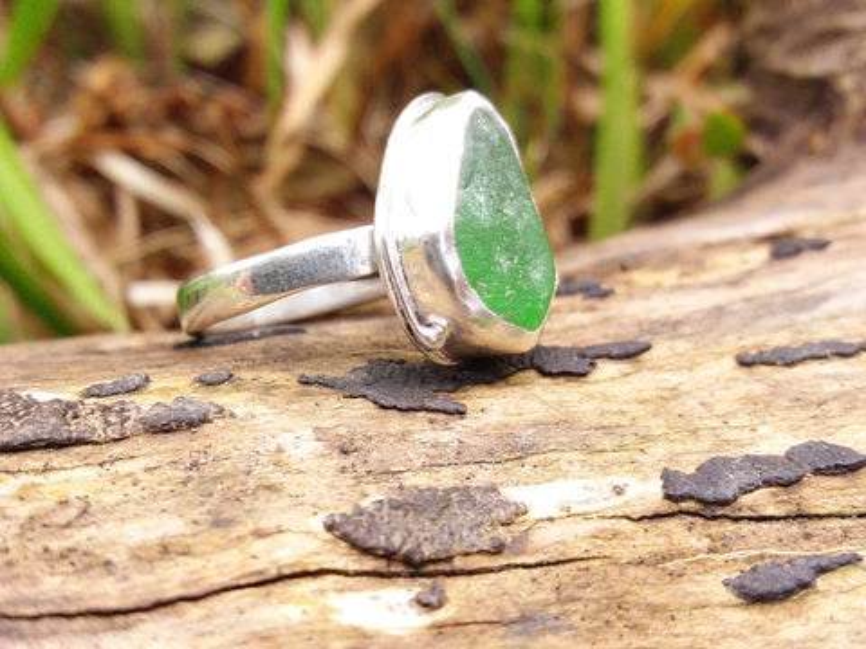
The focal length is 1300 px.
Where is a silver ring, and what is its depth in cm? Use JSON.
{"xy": [412, 246], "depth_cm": 8.1}
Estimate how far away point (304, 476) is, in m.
0.07
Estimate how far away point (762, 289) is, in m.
0.10
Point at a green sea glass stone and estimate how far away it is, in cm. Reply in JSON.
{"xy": [500, 228], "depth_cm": 8.6}
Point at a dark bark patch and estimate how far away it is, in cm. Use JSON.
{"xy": [453, 379], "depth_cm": 8.6}
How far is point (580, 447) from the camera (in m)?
0.08
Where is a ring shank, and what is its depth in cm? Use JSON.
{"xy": [284, 283], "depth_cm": 8.6}
